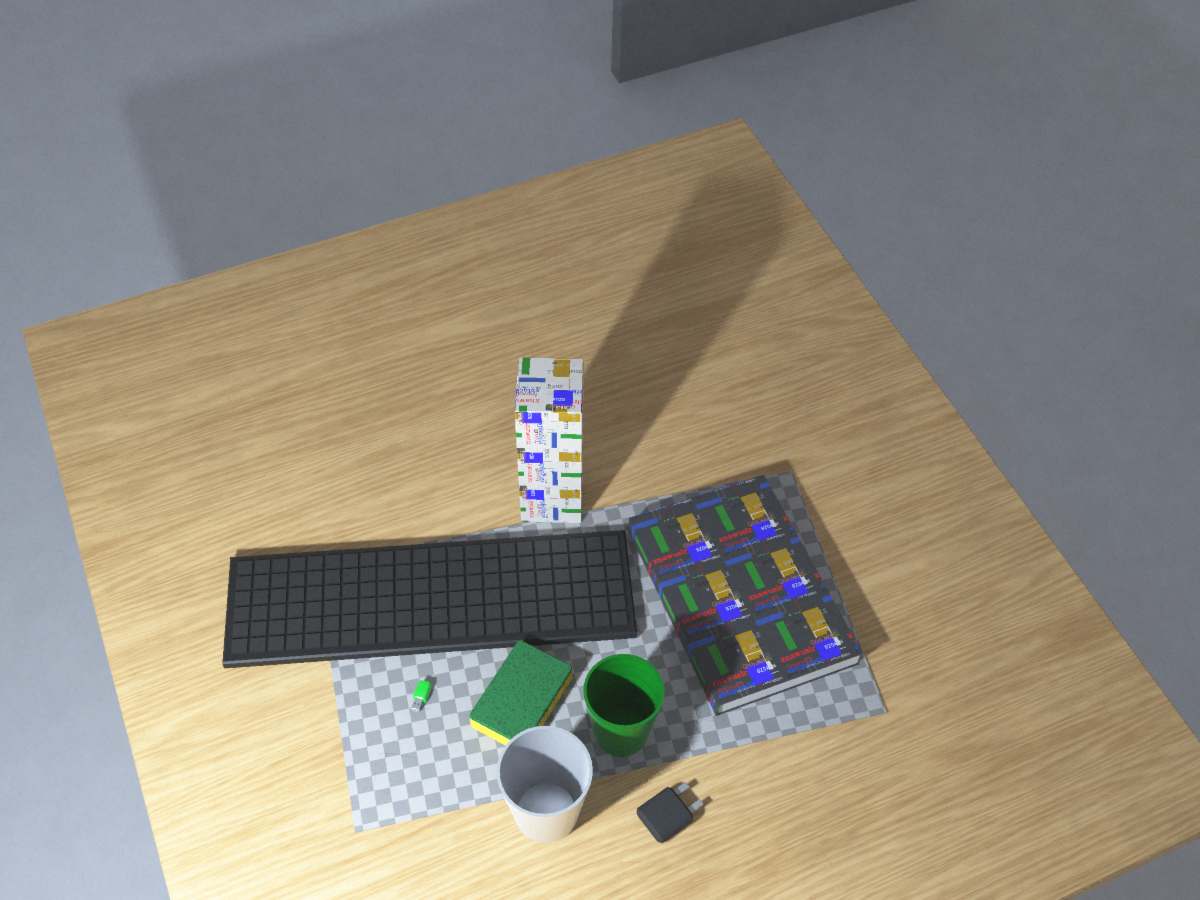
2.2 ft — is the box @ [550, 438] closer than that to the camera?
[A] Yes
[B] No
[B] No
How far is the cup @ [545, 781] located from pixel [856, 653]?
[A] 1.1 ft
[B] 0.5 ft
[A] 1.1 ft
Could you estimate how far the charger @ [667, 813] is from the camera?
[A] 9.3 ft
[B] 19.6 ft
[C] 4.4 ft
[C] 4.4 ft
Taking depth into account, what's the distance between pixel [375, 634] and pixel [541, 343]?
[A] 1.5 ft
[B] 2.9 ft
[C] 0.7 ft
[A] 1.5 ft
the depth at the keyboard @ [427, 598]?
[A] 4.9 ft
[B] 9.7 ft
[A] 4.9 ft
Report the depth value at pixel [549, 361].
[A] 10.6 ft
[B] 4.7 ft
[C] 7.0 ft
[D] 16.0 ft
[B] 4.7 ft
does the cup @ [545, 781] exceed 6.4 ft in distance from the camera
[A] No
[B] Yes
[A] No
